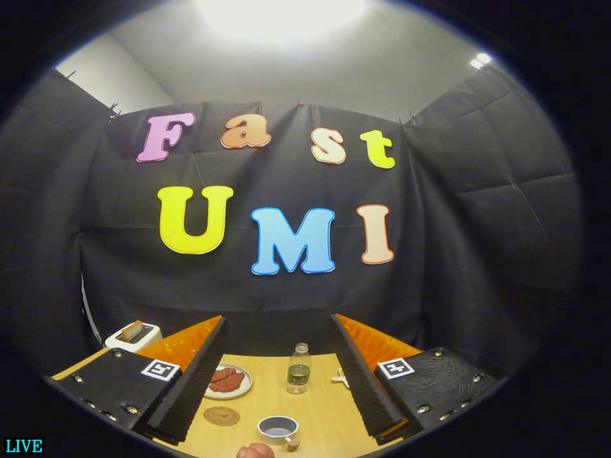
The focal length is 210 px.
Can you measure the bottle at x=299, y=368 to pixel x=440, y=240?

roughly 0.804 m

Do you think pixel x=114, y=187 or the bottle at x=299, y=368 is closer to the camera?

the bottle at x=299, y=368

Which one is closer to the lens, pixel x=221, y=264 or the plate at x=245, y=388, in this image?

the plate at x=245, y=388

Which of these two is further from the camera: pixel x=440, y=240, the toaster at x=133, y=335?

pixel x=440, y=240

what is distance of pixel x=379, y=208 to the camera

roughly 0.897 m

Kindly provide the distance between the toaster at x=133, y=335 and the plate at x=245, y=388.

roughly 0.394 m

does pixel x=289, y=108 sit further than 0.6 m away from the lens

yes

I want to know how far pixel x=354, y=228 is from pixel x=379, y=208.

roughly 0.170 m

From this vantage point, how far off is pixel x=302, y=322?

roughly 0.761 m

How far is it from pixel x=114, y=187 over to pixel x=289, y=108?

roughly 0.970 m

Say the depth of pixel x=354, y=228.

roughly 0.864 m

